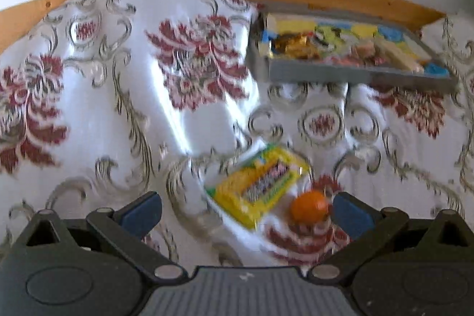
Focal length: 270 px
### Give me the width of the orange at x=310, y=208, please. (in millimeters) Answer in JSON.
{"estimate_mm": 40}

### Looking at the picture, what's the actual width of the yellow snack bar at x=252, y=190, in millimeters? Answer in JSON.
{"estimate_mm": 51}

